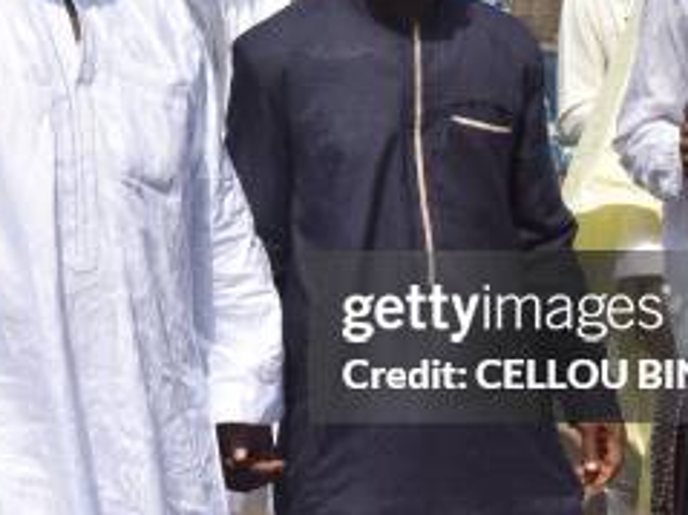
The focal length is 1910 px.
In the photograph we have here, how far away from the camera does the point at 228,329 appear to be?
12.2 ft

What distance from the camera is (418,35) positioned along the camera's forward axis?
3922mm

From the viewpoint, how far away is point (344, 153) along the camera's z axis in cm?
382

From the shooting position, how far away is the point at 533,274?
400 cm

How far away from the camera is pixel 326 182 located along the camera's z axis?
384 cm

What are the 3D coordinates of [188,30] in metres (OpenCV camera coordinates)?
(-0.31, -0.45, 3.77)

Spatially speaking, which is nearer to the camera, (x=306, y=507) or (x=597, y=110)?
(x=306, y=507)

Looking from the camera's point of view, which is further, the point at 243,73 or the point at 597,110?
the point at 597,110

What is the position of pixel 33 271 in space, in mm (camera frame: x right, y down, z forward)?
(-557, 27, 3410)

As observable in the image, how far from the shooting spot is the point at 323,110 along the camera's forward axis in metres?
3.84

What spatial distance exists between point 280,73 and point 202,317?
54cm

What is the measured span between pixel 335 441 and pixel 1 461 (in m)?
0.74

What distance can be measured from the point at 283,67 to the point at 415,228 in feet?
1.39

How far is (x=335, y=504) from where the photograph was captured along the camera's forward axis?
150 inches

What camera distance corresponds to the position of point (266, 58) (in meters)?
3.91

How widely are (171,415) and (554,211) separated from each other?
3.23 feet

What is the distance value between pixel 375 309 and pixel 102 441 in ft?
2.21

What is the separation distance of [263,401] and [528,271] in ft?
2.13

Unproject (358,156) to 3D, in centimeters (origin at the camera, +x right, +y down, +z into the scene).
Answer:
(3, -20, 381)

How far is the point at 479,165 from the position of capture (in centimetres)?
390

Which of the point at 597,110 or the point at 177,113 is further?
the point at 597,110
